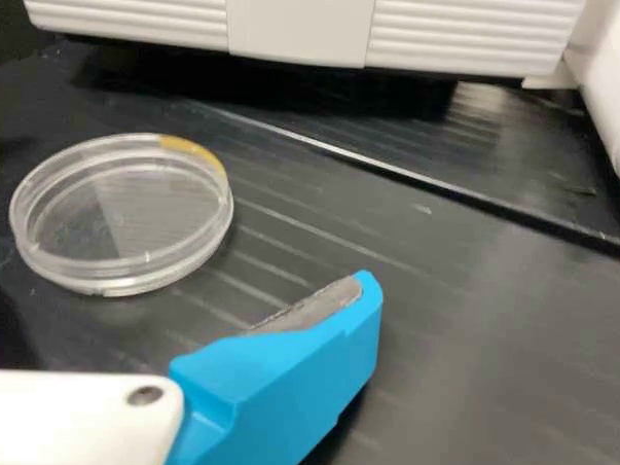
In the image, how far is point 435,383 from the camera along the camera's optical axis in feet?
0.568

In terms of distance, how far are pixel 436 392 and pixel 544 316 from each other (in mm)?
68

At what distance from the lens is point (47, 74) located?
12.77 inches

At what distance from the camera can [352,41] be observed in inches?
10.70

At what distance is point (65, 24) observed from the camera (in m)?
0.281

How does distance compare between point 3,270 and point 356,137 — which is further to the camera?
point 356,137

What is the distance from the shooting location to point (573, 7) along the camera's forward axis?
0.833 feet

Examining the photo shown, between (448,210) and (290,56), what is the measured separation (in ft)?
0.448

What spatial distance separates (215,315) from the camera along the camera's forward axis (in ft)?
0.617

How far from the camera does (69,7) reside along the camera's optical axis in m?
0.274

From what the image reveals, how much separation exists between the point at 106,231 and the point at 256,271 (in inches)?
2.98

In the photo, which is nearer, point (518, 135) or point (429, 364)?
point (429, 364)

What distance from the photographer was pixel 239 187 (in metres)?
0.249

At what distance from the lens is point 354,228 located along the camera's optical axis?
0.761ft

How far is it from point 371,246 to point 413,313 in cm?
4.2

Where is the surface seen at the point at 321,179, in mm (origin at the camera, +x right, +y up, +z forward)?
(7, 31, 260)

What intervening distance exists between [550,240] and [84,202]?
0.242m

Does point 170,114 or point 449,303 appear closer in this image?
point 449,303

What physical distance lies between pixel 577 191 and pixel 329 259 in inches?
6.45

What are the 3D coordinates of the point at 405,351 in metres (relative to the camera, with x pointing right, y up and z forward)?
(0.039, -0.048, 0.182)

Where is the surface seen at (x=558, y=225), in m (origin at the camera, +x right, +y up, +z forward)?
(0.136, 0.004, 0.245)
